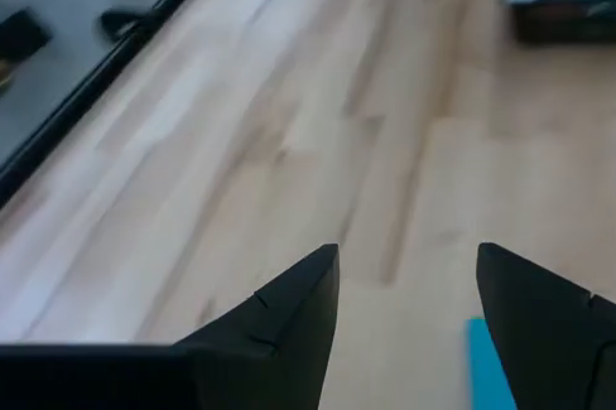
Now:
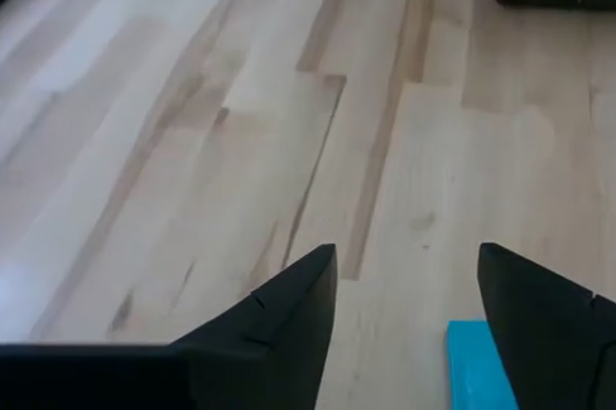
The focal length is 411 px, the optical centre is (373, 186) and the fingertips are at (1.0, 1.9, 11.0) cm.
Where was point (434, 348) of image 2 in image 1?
[455, 346]
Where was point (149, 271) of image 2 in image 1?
[224, 283]
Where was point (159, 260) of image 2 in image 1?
[232, 274]
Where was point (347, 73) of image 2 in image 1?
[384, 115]
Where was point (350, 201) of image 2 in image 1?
[386, 221]
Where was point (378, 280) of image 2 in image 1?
[407, 287]
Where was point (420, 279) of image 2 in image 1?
[445, 286]
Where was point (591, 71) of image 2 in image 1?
[603, 96]
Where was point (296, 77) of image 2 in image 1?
[341, 120]
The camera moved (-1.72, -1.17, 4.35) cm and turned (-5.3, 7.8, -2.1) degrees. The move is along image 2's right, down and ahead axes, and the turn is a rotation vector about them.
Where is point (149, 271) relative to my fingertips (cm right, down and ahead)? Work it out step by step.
Match in image 1: (224, 283)
Lens distortion: small
Corrected for the turn = (224, 283) rotated by (5.3, -7.8, 2.1) degrees = (157, 241)
Shift in y = 241 − 271 = -30 px
Pixels from centre = 241 − 186 = 55 px
Depth = (focal length × move down − pixels from centre × move ahead) / shift = (411 × (-1.17) − 55 × 4.35) / (-30) = (-480.87 − 239.25) / (-30) = -720.12 / (-30) = 24.0 cm
Right of the camera = (x − centre x) × depth / focal length = (149 − 373) × 24.0 / 411 = -13.1 cm
Down from the camera = (y − centre y) × depth / focal length = (271 − 186) × 24.0 / 411 = 5.0 cm
Offset = (right, down, depth) − fingertips = (-13.1, 5.0, 24.0) − (1.0, 1.9, 11.0) = (-14.1, 3.1, 13.0) cm
Between the fingers? no
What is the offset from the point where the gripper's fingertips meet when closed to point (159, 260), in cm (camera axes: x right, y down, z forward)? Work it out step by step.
Match in image 1: (232, 274)
Lens distortion: small
Corrected for the turn = (232, 274) rotated by (5.3, -7.8, 2.1) degrees = (166, 232)
Shift in y = 232 − 260 = -28 px
Pixels from centre = 232 − 186 = 46 px
Depth = (focal length × move down − pixels from centre × move ahead) / shift = (411 × (-1.17) − 46 × 4.35) / (-28) = (-480.87 − 200.1) / (-28) = -680.97 / (-28) = 24.3 cm
Right of the camera = (x − centre x) × depth / focal length = (159 − 373) × 24.3 / 411 = -12.7 cm
Down from the camera = (y − centre y) × depth / focal length = (260 − 186) × 24.3 / 411 = 4.4 cm
Offset = (right, down, depth) − fingertips = (-12.7, 4.4, 24.3) − (1.0, 1.9, 11.0) = (-13.7, 2.5, 13.3) cm
Between the fingers? no
